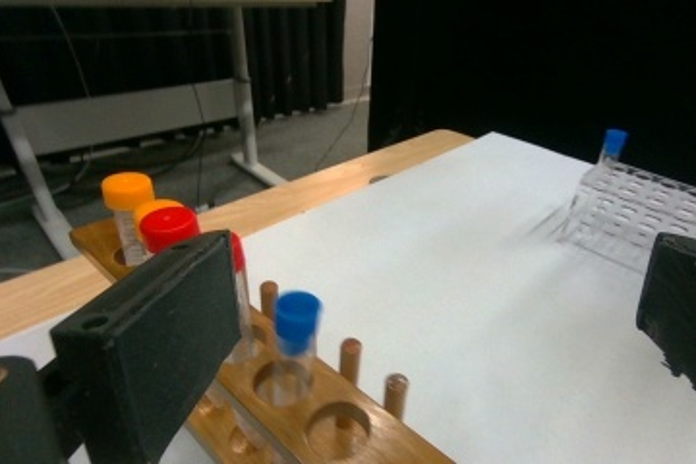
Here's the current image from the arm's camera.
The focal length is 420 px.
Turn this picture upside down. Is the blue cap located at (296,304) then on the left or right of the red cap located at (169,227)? left
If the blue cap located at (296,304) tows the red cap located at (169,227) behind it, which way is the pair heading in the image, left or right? right
